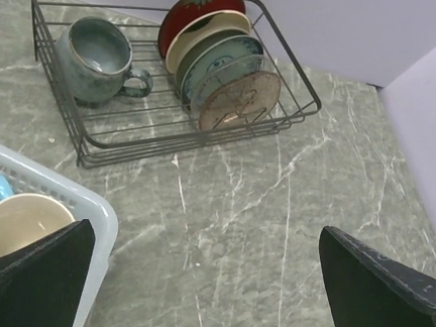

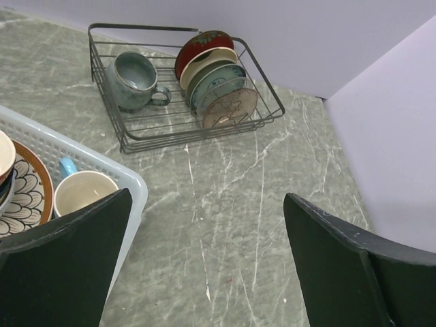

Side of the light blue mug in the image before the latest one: left.
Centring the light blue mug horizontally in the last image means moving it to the right.
